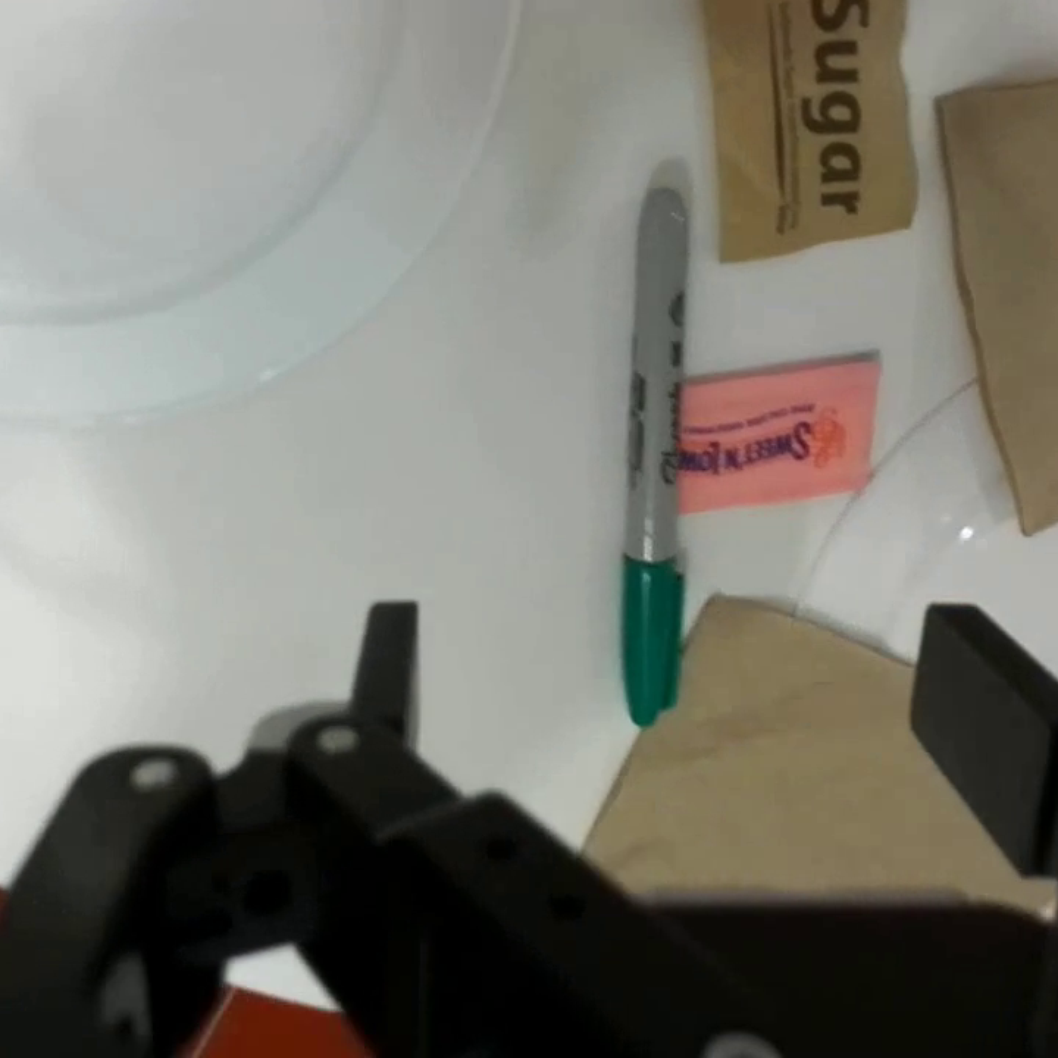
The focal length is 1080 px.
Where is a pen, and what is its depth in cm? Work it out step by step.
Location: (651, 553)
Opposite edges: (648, 725), (667, 189)
Size in the image = √((667 - 648)² + (725 - 189)²) = 536 px
True size ≈ 13.7 cm
Depth = focal length × true size / size in the image = 1080 × 13.7 / 536 = 27.6 cm
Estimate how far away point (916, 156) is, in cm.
24.5
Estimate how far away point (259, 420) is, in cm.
23.9
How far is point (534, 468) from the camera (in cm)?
25.7
